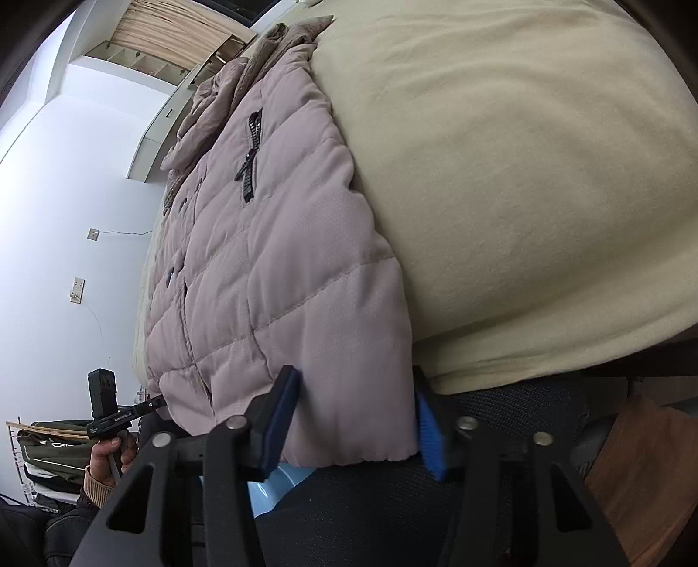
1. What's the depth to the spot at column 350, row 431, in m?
0.099 meters
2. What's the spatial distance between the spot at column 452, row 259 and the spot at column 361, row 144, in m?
0.079 meters
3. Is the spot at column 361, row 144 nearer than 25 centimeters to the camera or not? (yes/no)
Yes
